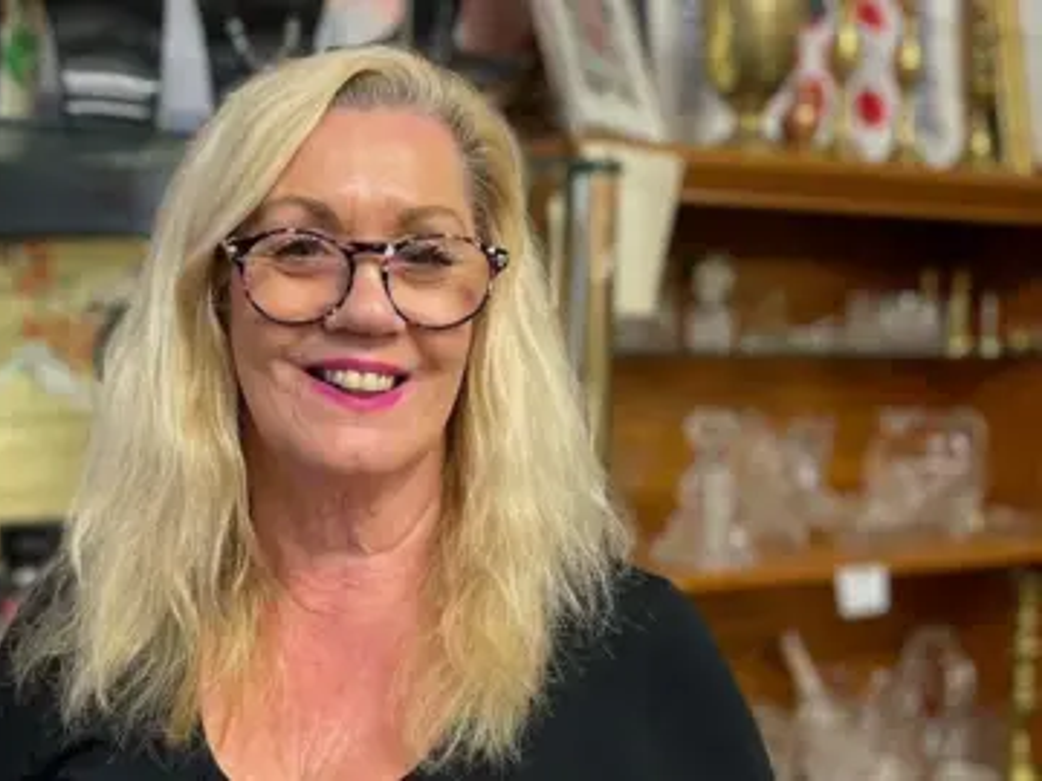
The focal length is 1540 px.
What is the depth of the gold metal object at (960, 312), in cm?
267.2
